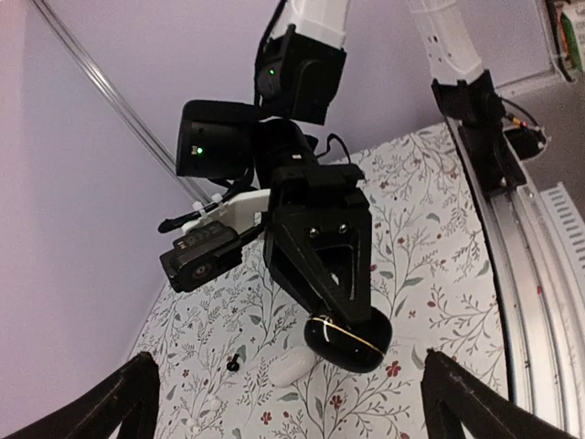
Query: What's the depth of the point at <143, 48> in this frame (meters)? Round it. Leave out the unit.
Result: 0.65
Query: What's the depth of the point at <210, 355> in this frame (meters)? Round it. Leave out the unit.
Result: 0.47
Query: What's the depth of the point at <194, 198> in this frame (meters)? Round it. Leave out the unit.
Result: 0.95
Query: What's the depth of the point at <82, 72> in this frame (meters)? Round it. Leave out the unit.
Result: 0.69
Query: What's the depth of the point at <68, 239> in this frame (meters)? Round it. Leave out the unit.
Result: 0.58
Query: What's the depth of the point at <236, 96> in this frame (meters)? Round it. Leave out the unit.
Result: 0.70
